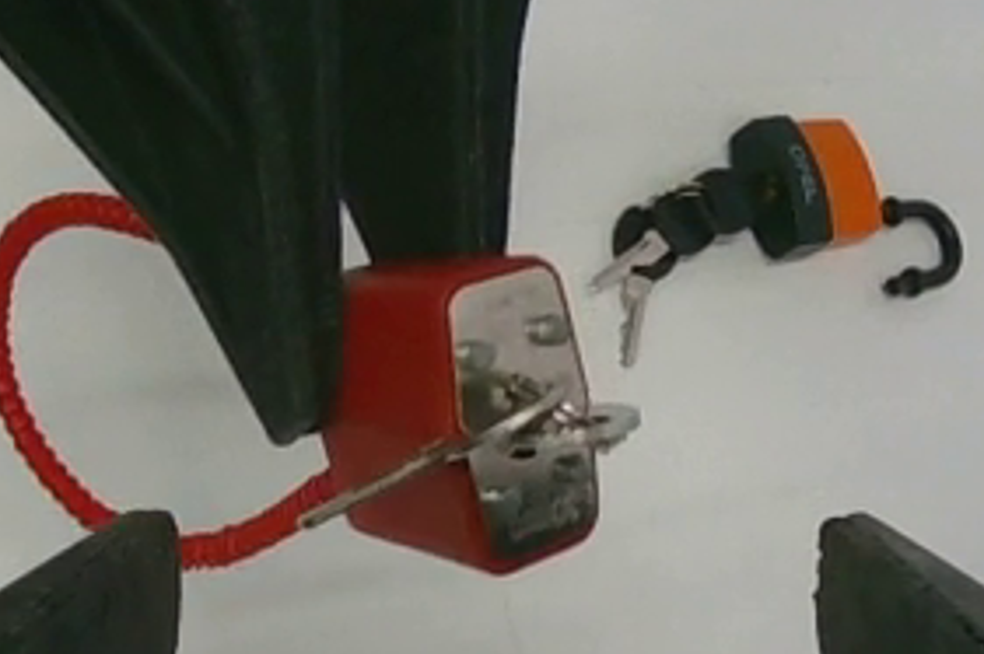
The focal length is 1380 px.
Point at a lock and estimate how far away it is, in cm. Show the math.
Pixel: (470, 435)
Edges: (458, 559), (507, 259)
Span in pixels = √((507 - 458)² + (559 - 259)²) = 304 px
Real span ≈ 3.3 cm
Distance from the camera = focal length × real span / span in pixels = 1380 × 3.3 / 304 = 15.0 cm
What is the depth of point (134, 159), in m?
0.167
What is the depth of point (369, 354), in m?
0.155
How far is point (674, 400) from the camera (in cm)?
42.6
